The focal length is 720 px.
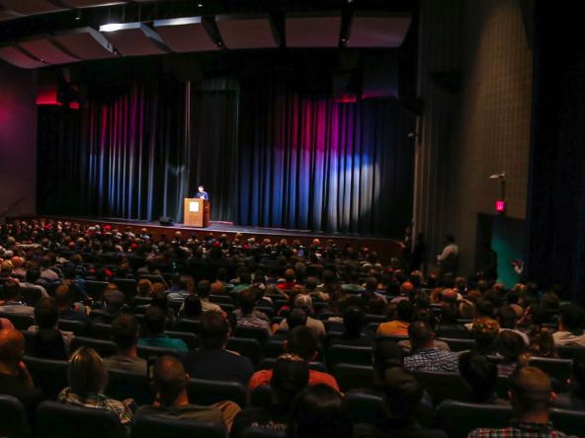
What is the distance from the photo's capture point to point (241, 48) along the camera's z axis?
2215 centimetres

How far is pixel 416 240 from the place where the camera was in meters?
19.0

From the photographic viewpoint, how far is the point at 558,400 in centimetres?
462

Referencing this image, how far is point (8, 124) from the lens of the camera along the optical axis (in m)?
26.2

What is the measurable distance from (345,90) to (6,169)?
1317 cm

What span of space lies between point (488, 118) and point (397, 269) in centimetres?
407

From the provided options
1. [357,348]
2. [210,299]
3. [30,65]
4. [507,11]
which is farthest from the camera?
[30,65]

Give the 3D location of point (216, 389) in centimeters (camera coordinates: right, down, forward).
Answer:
(-44, 99, 424)

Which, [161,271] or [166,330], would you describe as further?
[161,271]

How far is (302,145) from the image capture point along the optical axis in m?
28.0

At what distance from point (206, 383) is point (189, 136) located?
25.3 m

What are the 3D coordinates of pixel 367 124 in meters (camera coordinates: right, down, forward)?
(2.54, -3.41, 27.07)

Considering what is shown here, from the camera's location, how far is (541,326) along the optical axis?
792cm

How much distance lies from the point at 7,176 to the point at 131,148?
5395mm

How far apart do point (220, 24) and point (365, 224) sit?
10.8 m

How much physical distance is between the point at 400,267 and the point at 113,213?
1484cm

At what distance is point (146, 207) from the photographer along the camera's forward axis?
2931 centimetres

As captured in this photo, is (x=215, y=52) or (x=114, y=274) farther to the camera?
(x=215, y=52)

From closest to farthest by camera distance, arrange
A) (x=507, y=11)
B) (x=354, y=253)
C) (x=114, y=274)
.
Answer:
(x=114, y=274) < (x=507, y=11) < (x=354, y=253)

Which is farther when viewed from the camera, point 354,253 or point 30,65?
point 30,65

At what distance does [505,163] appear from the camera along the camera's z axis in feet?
45.3

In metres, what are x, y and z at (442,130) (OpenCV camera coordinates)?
(3.41, -2.12, 18.26)

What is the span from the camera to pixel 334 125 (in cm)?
2755
